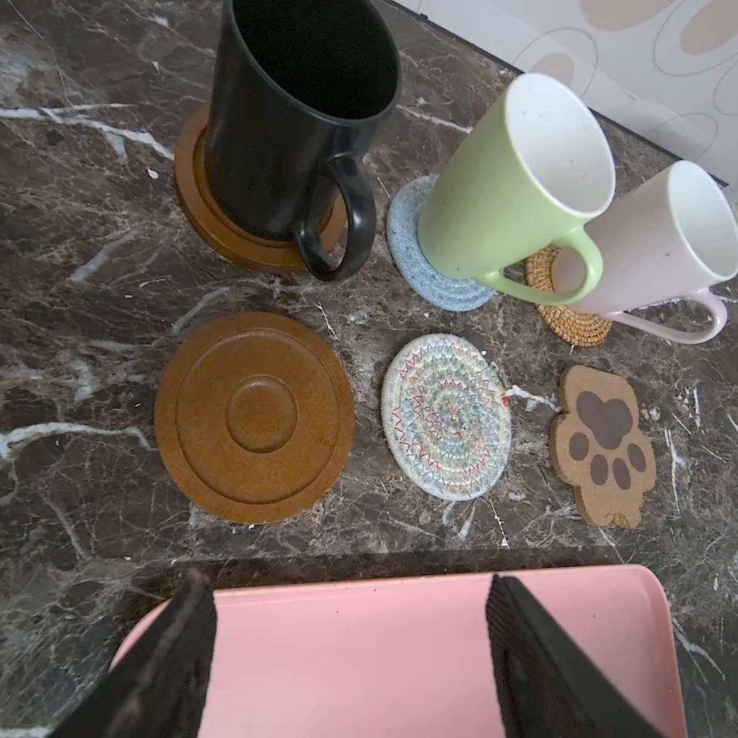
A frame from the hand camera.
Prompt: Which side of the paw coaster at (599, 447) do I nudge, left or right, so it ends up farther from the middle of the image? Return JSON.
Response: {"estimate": "left"}

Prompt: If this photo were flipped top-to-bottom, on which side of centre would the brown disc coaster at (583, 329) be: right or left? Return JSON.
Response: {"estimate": "right"}

